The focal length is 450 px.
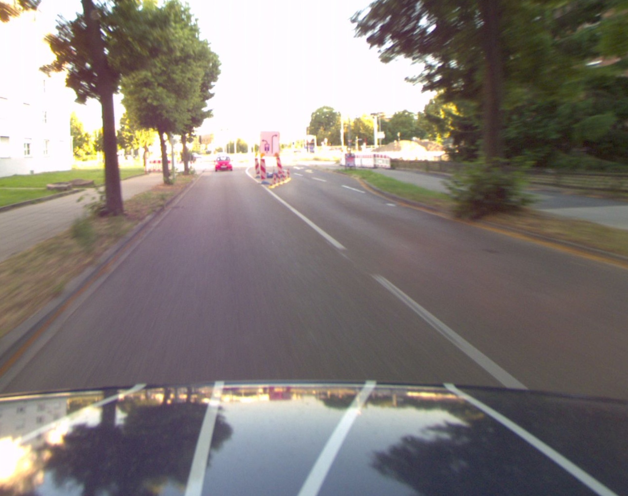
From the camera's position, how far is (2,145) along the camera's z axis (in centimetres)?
2615

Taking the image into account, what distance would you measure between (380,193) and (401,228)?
6438 mm

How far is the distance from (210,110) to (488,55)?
71.3 ft

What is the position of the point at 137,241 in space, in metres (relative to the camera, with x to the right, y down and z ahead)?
(-3.47, -0.08, 8.38)

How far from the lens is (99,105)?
8.94 metres

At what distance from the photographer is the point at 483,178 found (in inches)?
423

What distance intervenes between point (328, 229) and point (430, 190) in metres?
8.60

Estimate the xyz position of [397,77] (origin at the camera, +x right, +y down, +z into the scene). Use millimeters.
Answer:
(2103, -4429, 11713)

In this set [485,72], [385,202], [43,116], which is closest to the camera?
[485,72]

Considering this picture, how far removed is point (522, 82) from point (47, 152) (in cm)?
3591

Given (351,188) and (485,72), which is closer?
(485,72)

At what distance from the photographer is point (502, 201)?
1019 centimetres

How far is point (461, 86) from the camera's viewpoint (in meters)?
11.8

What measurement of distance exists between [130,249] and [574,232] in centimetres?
788

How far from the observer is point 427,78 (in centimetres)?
1136

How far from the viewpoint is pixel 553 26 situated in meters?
21.3

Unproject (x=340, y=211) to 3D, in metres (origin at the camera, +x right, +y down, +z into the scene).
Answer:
(0.60, -1.05, 12.74)

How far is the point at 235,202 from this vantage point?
15.0m

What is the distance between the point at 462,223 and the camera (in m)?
10.6

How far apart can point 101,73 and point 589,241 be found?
965 centimetres

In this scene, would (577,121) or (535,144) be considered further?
(535,144)

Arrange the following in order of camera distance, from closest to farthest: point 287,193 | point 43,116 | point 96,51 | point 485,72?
point 96,51, point 485,72, point 287,193, point 43,116

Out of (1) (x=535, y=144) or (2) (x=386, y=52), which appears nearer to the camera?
(2) (x=386, y=52)
